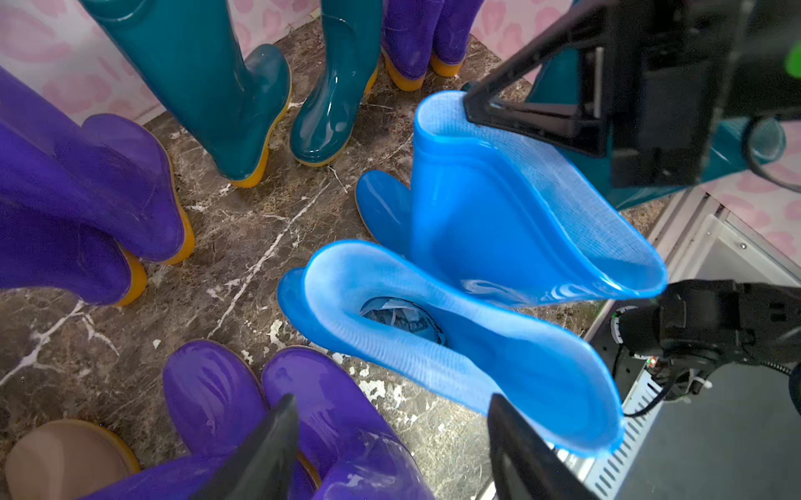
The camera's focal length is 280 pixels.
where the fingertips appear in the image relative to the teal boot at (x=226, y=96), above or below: Below
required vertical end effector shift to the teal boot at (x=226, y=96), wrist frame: 9.0 cm up
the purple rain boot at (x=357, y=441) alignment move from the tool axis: 3.4 cm to the left and 20.1 cm down
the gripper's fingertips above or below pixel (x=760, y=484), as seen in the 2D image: Above
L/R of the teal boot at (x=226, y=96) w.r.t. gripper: Left
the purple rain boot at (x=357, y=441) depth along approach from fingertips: 10.7 cm
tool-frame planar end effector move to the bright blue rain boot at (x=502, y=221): 7.7 cm to the right and 1.6 cm up
